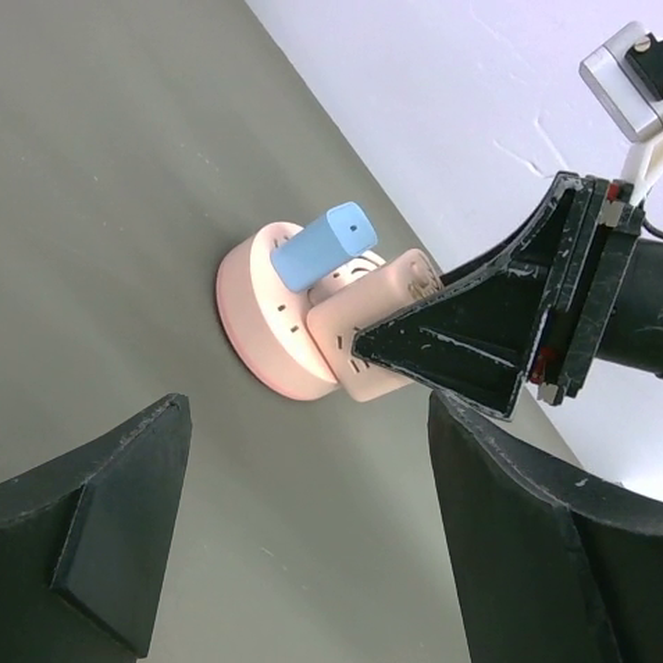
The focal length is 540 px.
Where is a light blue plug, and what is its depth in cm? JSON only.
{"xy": [341, 235], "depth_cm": 27.6}
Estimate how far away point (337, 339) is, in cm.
27.8
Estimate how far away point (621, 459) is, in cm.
66.0
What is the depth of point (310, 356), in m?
0.279
